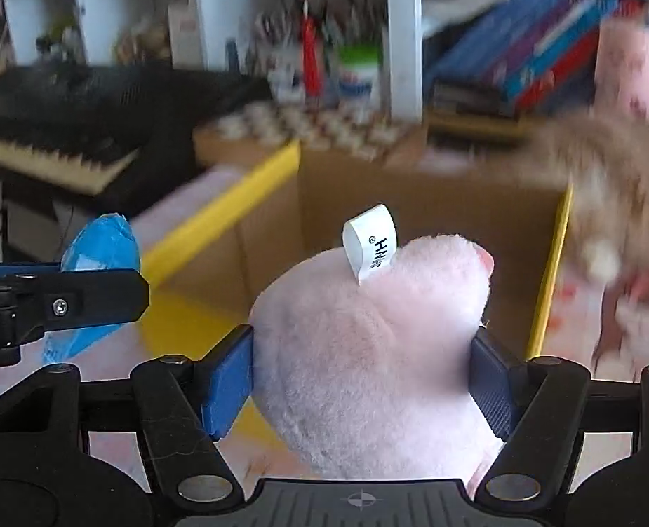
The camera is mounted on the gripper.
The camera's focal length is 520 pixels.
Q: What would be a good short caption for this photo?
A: Gripper holding a soft plush toy
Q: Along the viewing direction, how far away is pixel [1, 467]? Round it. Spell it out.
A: six centimetres
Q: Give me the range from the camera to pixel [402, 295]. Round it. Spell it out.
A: twelve centimetres
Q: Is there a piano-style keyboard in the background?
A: Yes, a keyboard is visible on the left.
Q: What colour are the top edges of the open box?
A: The top edges of the box are yellow.
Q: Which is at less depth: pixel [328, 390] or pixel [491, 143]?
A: pixel [328, 390]
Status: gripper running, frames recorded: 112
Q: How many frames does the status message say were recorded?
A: The status message says 112 frames were recorded.
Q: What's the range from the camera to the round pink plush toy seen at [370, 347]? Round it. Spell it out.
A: twelve centimetres
